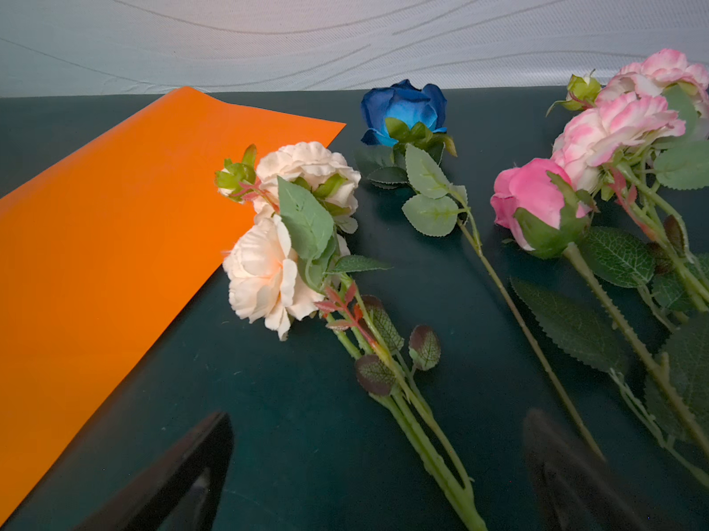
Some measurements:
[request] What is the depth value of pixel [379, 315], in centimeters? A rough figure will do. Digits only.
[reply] 18
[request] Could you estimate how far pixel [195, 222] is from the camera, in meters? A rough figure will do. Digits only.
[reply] 0.28
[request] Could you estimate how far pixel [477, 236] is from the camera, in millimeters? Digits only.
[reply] 222
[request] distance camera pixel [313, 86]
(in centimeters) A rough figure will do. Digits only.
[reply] 41
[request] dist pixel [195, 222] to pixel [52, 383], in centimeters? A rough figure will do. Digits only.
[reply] 14
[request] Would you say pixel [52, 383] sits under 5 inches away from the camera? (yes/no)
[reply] No
